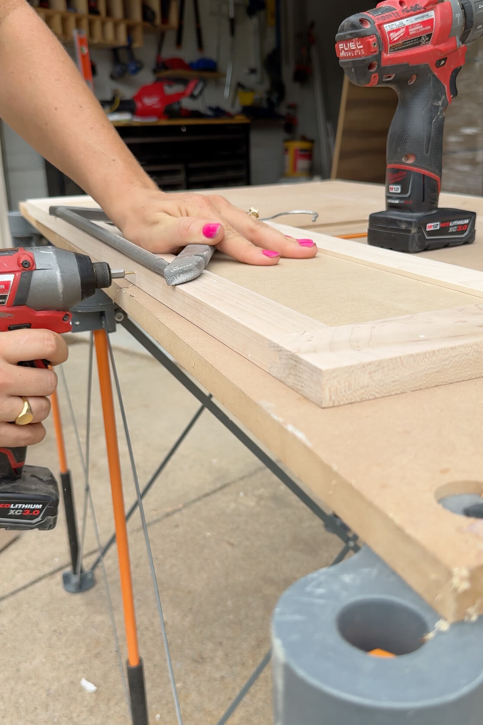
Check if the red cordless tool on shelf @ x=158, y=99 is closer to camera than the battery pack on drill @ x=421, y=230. No
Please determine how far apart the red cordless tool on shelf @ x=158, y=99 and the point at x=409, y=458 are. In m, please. About 2.434 m
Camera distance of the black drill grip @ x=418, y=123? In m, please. About 0.886 m
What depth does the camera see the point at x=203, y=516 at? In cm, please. About 151.0 cm
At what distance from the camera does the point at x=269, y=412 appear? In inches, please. About 22.9 in
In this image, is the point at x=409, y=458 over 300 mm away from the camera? Yes
